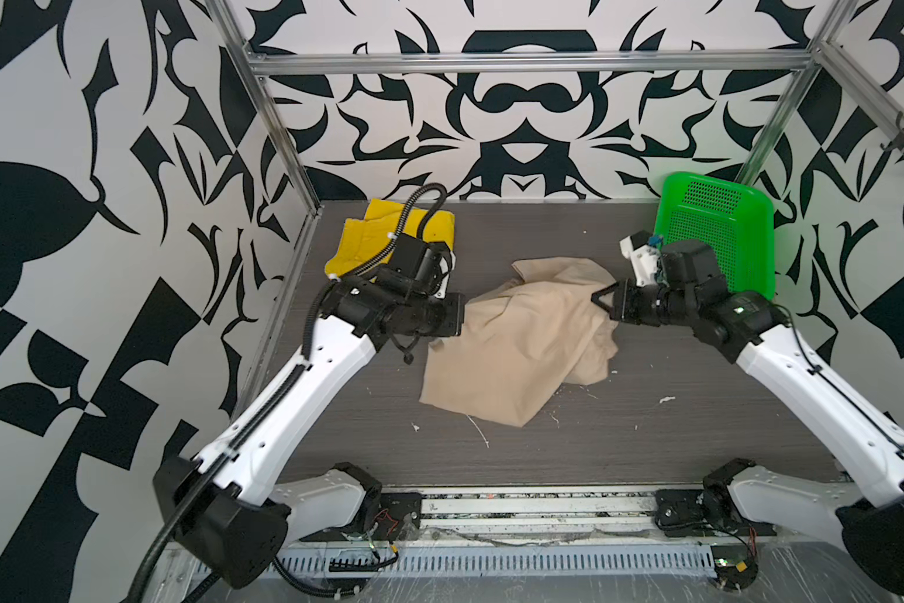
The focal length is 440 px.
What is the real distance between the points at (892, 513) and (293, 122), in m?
1.228
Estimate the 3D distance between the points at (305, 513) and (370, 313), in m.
0.262
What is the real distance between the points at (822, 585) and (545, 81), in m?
1.044
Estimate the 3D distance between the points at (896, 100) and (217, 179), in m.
1.264
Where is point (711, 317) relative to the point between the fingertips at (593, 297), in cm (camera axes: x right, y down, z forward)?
10.1, -0.1, -22.1
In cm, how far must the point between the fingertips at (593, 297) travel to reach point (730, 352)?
26.2
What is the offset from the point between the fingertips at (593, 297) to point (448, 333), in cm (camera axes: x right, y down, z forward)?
-23.7, 3.9, -11.0
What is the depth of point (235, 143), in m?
0.950
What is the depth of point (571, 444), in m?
0.840
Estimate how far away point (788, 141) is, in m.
1.067
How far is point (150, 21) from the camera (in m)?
0.722
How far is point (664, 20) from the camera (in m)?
0.914
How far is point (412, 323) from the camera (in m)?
0.593
